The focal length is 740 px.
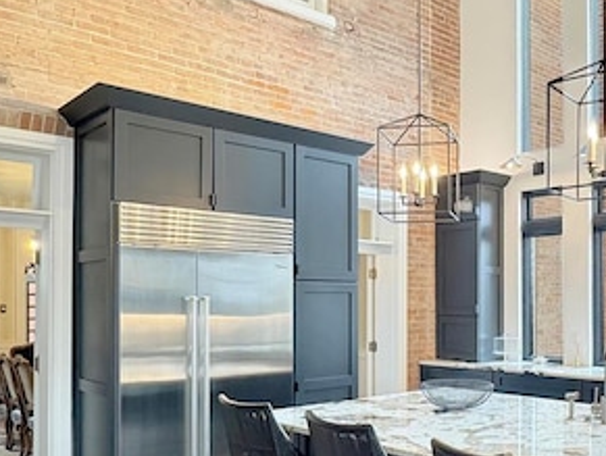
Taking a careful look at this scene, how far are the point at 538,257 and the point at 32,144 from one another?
4407 mm

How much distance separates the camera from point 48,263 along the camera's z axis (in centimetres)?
510

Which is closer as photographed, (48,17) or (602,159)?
(602,159)

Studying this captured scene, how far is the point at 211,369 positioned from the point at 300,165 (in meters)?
1.58

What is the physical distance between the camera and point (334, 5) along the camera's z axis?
6483 millimetres

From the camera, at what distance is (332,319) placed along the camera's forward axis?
566 cm

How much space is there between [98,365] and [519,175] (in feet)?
13.7

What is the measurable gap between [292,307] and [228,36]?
2128mm

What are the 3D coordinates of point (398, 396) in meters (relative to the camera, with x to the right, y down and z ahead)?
(0.58, 1.01, 4.36)

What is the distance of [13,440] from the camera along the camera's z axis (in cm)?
758

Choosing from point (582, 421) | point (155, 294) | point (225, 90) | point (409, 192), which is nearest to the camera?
point (582, 421)

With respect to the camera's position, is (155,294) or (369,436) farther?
(155,294)

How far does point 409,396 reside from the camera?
14.3 feet

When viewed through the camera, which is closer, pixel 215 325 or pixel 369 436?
pixel 369 436

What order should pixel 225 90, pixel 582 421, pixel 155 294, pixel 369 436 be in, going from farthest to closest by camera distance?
pixel 225 90
pixel 155 294
pixel 582 421
pixel 369 436

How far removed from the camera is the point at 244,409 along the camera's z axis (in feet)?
11.3

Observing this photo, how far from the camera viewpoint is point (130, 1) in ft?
17.5

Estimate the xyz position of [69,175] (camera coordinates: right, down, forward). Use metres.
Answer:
(-1.45, -0.33, 5.09)

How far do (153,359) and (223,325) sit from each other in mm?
514

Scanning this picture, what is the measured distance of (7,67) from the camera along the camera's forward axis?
4.83 meters

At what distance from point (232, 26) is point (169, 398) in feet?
9.28

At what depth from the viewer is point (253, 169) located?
5.19 metres

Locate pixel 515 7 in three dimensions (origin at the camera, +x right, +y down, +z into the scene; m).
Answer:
(2.11, -2.20, 7.07)
